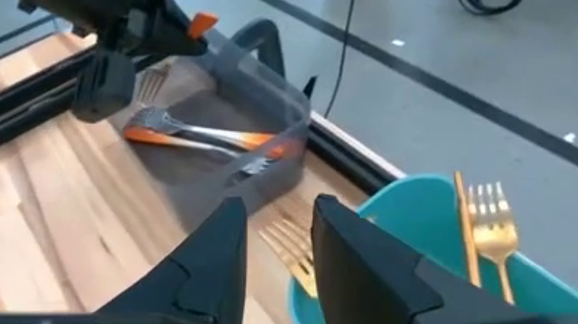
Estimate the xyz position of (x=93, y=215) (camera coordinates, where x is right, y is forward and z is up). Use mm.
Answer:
(-181, 429, -50)

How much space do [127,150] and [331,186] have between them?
212 millimetres

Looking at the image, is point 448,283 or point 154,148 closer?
point 448,283

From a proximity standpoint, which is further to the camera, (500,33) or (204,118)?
(500,33)

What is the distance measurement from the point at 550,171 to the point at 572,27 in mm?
794

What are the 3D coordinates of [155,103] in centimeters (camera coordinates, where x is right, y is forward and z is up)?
(-14.8, 51.4, 6.4)

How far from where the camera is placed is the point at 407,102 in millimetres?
1736

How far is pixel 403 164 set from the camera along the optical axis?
60.71 inches

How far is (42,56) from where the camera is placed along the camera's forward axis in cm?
61.2

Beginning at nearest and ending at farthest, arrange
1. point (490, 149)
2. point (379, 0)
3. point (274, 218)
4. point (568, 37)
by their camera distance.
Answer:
1. point (274, 218)
2. point (490, 149)
3. point (568, 37)
4. point (379, 0)

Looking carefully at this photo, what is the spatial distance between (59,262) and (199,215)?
0.130 meters

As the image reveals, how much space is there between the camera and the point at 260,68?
44.3 centimetres

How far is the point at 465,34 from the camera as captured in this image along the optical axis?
197.5 centimetres

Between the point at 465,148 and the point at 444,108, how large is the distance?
19.0 centimetres

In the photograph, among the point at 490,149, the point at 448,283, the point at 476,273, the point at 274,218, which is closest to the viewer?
the point at 448,283

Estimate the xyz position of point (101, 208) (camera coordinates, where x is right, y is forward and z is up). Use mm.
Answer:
(-176, 434, -44)

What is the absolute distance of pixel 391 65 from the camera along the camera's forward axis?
187.9 centimetres

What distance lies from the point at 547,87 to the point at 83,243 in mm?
1735

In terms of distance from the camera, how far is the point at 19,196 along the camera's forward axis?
450 millimetres

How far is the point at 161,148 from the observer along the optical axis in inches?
18.67

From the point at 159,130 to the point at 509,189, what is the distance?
4.095ft

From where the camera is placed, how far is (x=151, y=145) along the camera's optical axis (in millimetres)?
478

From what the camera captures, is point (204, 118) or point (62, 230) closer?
point (62, 230)
